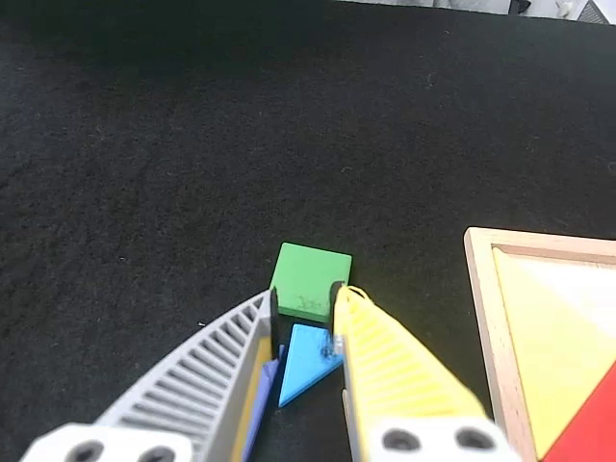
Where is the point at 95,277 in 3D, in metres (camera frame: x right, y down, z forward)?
(-0.095, 0.024, 0.206)

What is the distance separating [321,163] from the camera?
259 millimetres

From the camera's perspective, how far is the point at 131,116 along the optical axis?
0.272m

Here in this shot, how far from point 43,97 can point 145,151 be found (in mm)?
84

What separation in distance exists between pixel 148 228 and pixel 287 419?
115mm

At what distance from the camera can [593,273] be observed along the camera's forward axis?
0.219 meters

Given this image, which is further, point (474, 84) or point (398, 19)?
point (398, 19)

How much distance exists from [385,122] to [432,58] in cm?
8.7

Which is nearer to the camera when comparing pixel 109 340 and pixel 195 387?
pixel 195 387

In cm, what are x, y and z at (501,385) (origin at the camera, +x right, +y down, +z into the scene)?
(8.4, 6.6, 18.1)

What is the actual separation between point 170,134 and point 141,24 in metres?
0.127

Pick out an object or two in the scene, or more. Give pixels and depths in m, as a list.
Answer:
- blue triangle (305, 360): 0.179 m
- green square (310, 273): 0.203 m

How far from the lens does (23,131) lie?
25.9 cm

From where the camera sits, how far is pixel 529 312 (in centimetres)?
20.5

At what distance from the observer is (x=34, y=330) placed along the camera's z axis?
0.189 metres

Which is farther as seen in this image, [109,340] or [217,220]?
[217,220]

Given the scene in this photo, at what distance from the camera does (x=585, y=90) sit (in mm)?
312

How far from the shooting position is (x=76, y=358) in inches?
7.22
